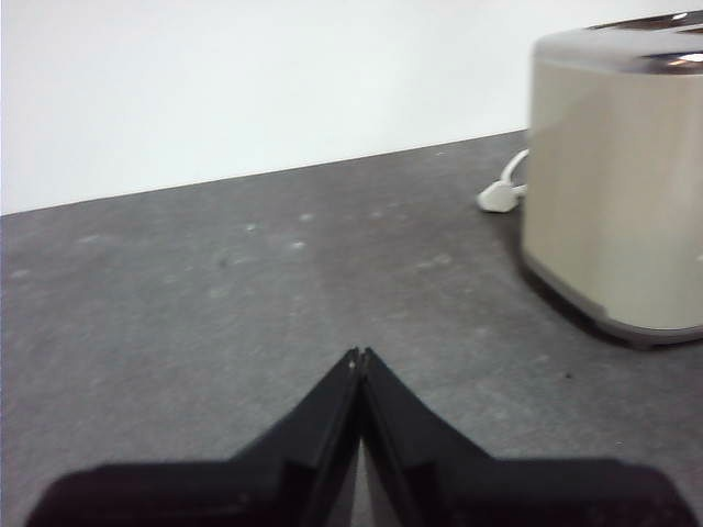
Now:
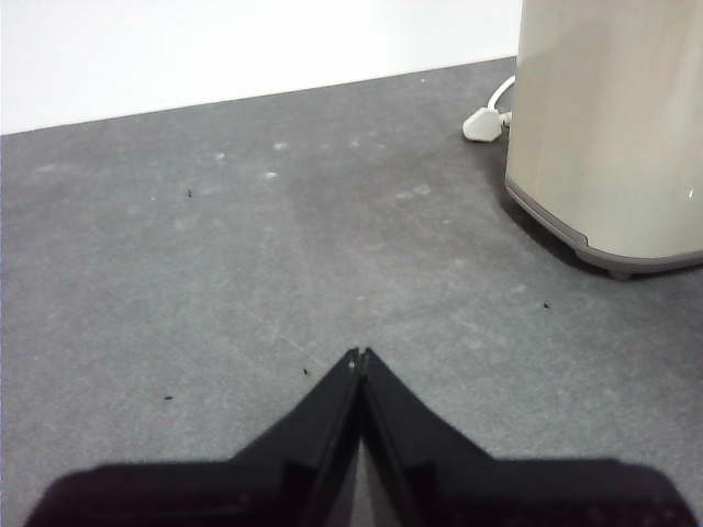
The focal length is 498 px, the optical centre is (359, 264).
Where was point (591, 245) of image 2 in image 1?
[609, 316]
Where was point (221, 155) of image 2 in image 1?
[251, 226]
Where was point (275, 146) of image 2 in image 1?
[301, 217]
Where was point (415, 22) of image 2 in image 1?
[432, 101]
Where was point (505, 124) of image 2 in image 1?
[520, 195]
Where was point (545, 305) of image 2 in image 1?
[568, 376]
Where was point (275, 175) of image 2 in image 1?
[302, 245]
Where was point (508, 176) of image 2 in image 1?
[524, 246]
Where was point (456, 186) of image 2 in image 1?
[475, 255]
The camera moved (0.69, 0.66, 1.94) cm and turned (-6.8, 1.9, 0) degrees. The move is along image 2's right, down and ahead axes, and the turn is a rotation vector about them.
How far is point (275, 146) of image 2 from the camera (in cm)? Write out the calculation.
In image 1: (301, 217)
Lens distortion: small
Corrected for the turn = (301, 217) rotated by (6.8, -1.9, 0) degrees = (283, 156)
Shift in y = 156 - 146 = 10 px
Pixels from centre = 156 - 264 = -108 px
Depth = (focal length · move down - pixels from centre · move ahead) / shift = (498 · 0.66 - (-108) · 1.94) / 10 = (328.68 - (-209.52)) / 10 = 538.2 / 10 = 53.8 cm
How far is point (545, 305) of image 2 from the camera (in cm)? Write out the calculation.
In image 1: (568, 376)
Lens distortion: small
Corrected for the turn = (568, 376) rotated by (6.8, -1.9, 0) degrees = (545, 314)
Shift in y = 314 - 305 = 9 px, too small to triangulate
Estimated depth ≈ 30.0 cm
